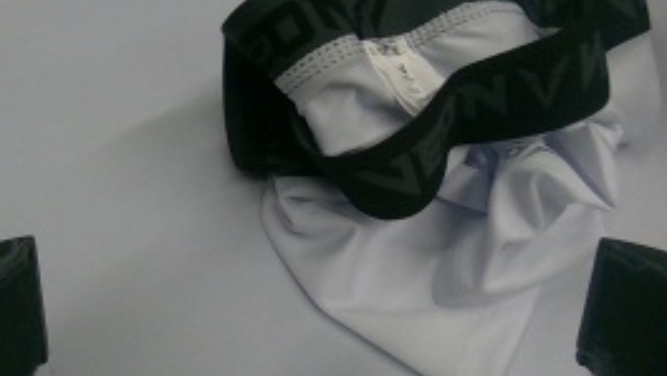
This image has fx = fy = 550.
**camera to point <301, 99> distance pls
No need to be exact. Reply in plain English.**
The camera depth at point <301, 99> is 19 centimetres.

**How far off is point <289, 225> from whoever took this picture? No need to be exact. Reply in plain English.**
Point <289, 225> sits 22 centimetres from the camera.

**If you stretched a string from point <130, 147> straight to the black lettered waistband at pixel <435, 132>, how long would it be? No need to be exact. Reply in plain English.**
Measured point to point, point <130, 147> and the black lettered waistband at pixel <435, 132> are 13 centimetres apart.

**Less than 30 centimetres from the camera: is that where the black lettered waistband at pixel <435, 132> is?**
Yes

